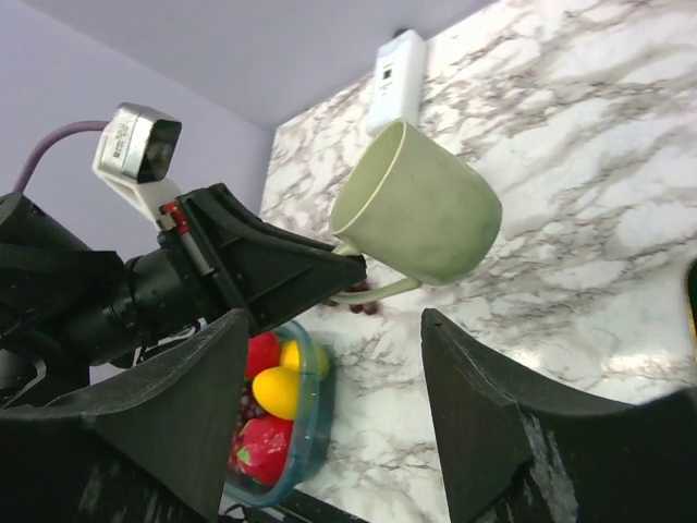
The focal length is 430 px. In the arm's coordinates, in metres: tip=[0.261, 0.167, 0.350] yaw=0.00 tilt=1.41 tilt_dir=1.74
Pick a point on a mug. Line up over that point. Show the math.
Mug: pixel (415, 209)
Going straight down, the gripper lands at: (627, 408)
Gap right in the picture ~ -0.018 m
Gap up in the picture ~ 0.092 m
Picture right, in the arm's axes = (cos(yaw), sin(yaw)) = (cos(0.00), sin(0.00)) = (1.000, 0.000)
Picture up, in the arm's axes = (-sin(yaw), cos(yaw)) = (0.000, 1.000)
Move = gap right * picture right + gap up * picture up = -0.018 * (1.000, 0.000) + 0.092 * (0.000, 1.000) = (-0.018, 0.092) m
New position = tip + move = (0.261, 0.167) + (-0.018, 0.092) = (0.243, 0.259) m
Distance to move = sqrt((-0.018)**2 + 0.092**2) = 0.094 m
Lined up to begin with (within 0.02 m)? 0.094 >= 0.02, so no
